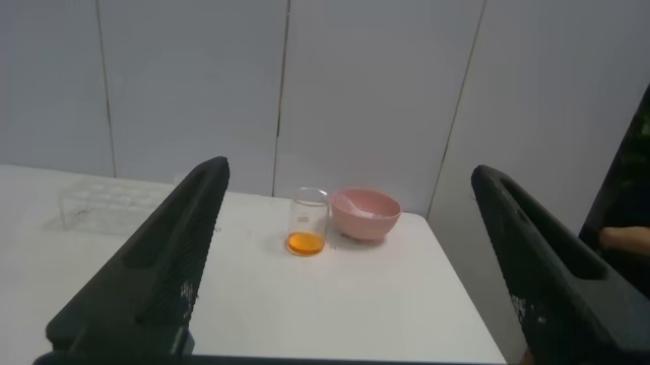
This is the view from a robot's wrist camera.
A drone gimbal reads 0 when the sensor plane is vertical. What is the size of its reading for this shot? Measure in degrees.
21
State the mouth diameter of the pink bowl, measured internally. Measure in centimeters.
14.3
